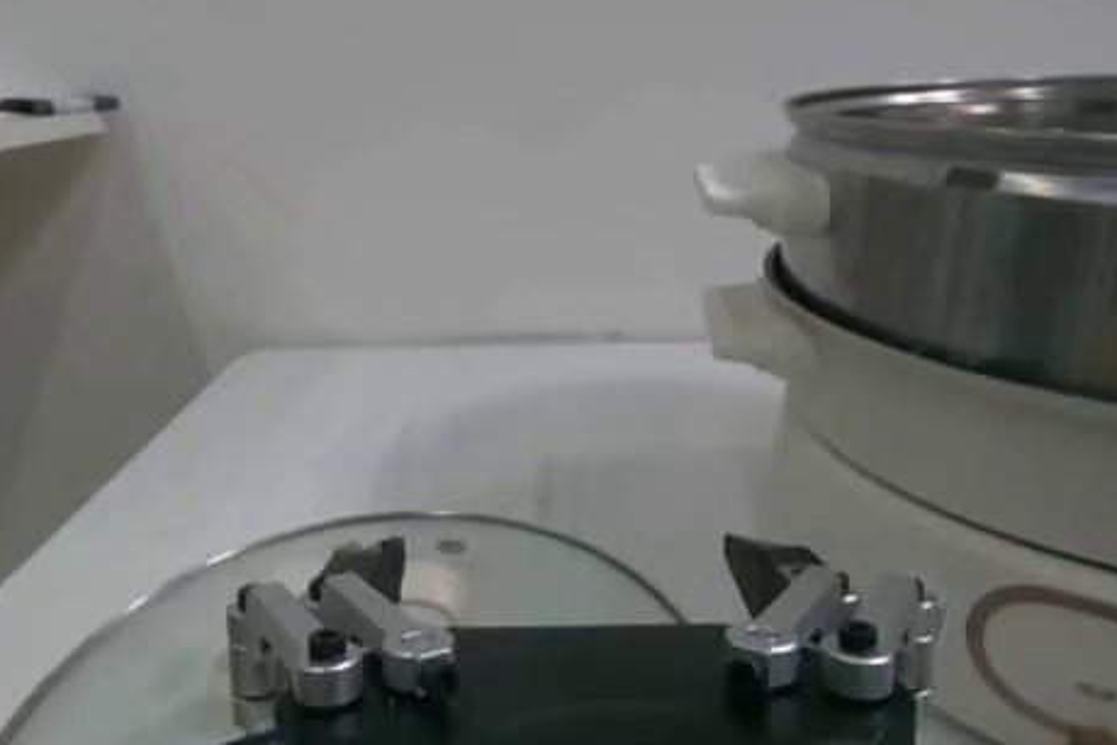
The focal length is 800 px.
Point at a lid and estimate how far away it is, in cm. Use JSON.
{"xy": [132, 702], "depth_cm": 33.3}
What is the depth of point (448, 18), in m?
0.630
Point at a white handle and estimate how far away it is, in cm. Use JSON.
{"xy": [765, 188], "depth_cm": 30.7}
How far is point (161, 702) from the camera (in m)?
0.332
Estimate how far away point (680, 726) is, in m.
0.141
